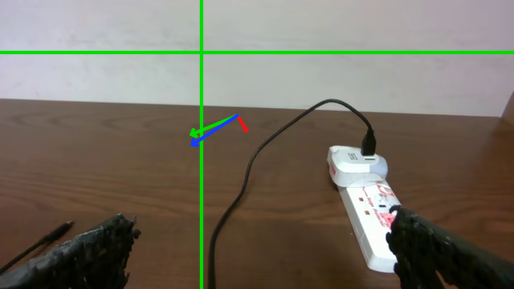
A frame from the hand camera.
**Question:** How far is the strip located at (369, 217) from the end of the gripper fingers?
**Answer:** ~9.5 in

